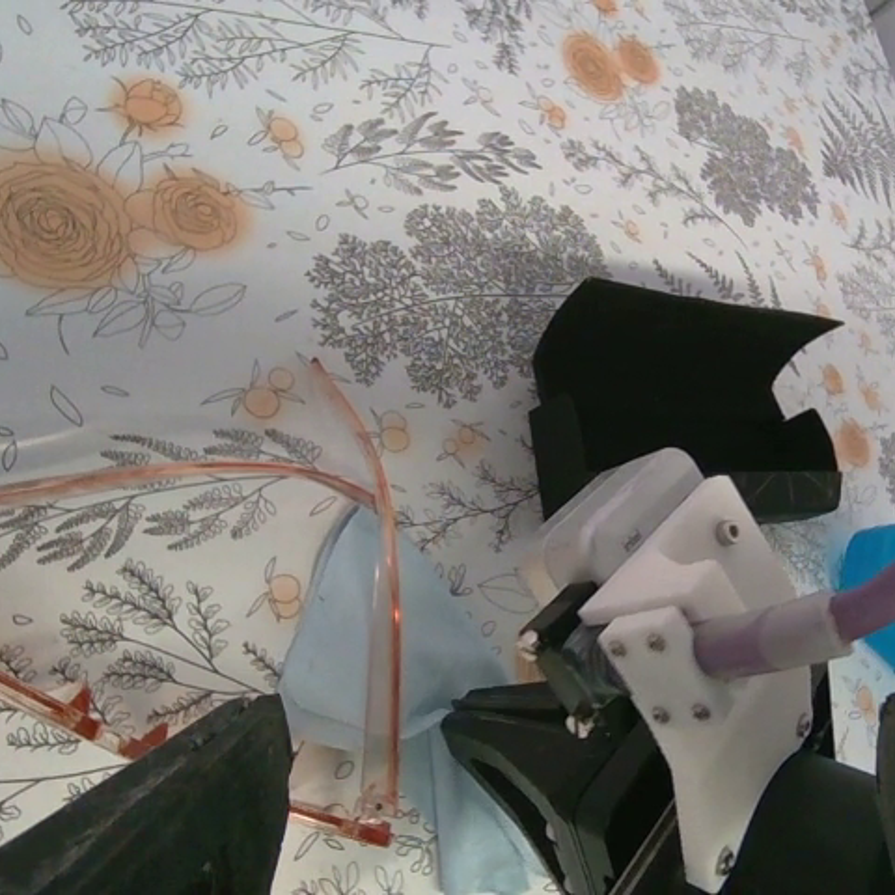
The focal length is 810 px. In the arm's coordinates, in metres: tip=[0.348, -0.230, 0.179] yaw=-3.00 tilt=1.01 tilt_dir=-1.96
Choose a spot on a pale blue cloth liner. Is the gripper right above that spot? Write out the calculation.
Pale blue cloth liner: pixel (489, 862)
Spot straight below the gripper: (197, 757)
Gap right in the picture ~ 0.096 m
Gap up in the picture ~ -0.032 m
Picture right, in the arm's axes = (cos(yaw), sin(yaw)) = (cos(-3.00), sin(-3.00)) = (-0.990, -0.141)
Picture up, in the arm's axes = (-sin(yaw), cos(yaw)) = (0.141, -0.990)
Move = gap right * picture right + gap up * picture up = 0.096 * (-0.990, -0.141) + (-0.032) * (0.141, -0.990) = (-0.100, 0.018) m
New position = tip + move = (0.348, -0.230) + (-0.100, 0.018) = (0.248, -0.212) m
Length of the move = sqrt((-0.100)**2 + 0.018**2) = 0.102 m
Lined up (within 0.02 m)? 0.102 >= 0.02, so no
